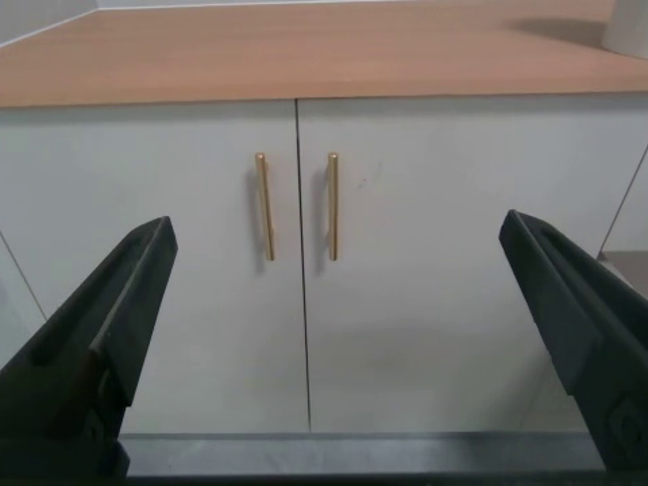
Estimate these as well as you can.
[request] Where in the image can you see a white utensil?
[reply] This photo doesn't show any white utensil.
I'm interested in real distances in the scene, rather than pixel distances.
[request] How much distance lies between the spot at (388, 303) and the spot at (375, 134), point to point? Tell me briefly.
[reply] Best guess: 10 inches.
